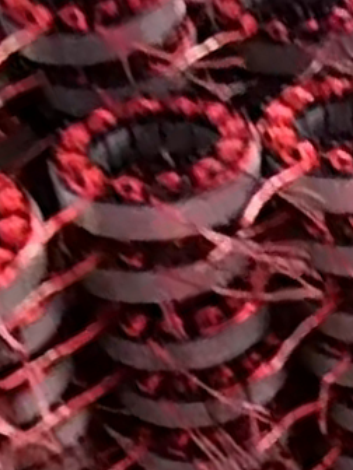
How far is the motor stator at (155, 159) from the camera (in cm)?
43.0
